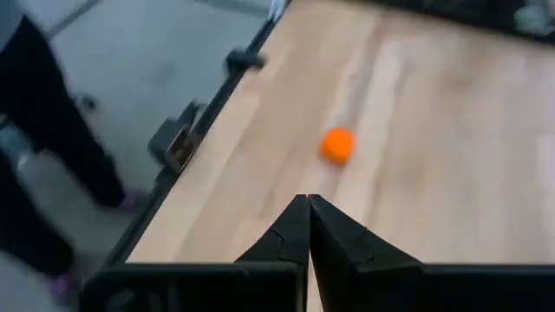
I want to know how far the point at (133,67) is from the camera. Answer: 1641 millimetres.
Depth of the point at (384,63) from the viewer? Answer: 448 millimetres.
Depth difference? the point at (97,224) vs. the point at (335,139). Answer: 803 millimetres.
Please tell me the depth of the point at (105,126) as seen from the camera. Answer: 1419 millimetres.
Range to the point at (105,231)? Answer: 1130 millimetres.
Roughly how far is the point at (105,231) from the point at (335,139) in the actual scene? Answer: 1148 millimetres.
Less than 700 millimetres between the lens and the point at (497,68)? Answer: Yes.
